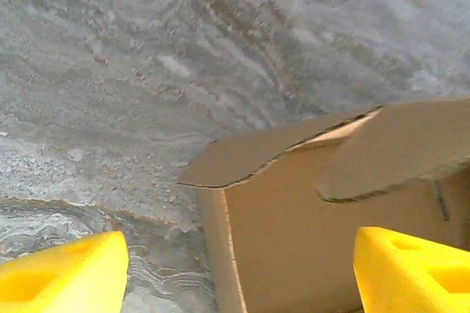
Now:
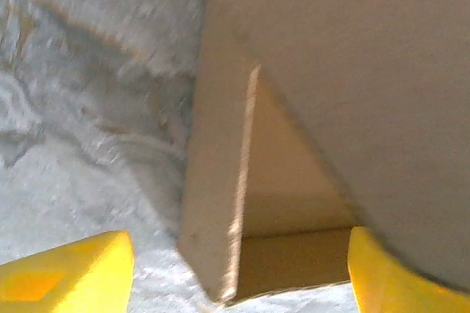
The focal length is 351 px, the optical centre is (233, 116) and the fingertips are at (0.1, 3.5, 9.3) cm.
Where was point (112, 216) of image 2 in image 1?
out of view
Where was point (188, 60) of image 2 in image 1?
[202, 219]
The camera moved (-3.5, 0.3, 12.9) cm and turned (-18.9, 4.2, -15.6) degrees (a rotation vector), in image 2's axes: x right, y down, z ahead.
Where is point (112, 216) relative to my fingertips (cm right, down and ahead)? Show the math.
In image 1: out of view, so can't triangulate
Depth by eye ≈ 16.3 cm
Right of the camera = (x - centre x) · depth / focal length = (112 - 233) · 16.3 / 351 = -5.6 cm
Down from the camera = (y - centre y) · depth / focal length = (216 - 116) · 16.3 / 351 = 4.6 cm
Offset = (right, down, depth) - fingertips = (-5.6, 4.6, 16.3) - (0.1, 3.5, 9.3) = (-5.7, 1.1, 7.0) cm
Between the fingers? no
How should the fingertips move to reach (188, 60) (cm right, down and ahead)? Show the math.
In image 1: (202, 219)
Lens distortion: small
Corrected for the turn = (202, 219) rotated by (18.9, -4.2, 15.6) degrees = (167, 87)
Parallax in y = 87 - 60 = 27 px
Pixels from centre = 87 - 116 = -29 px
Depth = (focal length · move down - pixels from centre · move ahead) / parallax = (351 · 0.3 - (-29) · 12.9) / 27 = (105.3 - (-374.1)) / 27 = 479.4 / 27 = 17.8 cm
Right of the camera = (x - centre x) · depth / focal length = (188 - 233) · 17.8 / 351 = -2.3 cm
Down from the camera = (y - centre y) · depth / focal length = (60 - 116) · 17.8 / 351 = -2.8 cm
Offset = (right, down, depth) - fingertips = (-2.3, -2.8, 17.8) - (0.1, 3.5, 9.3) = (-2.4, -6.3, 8.5) cm
Between the fingers? no
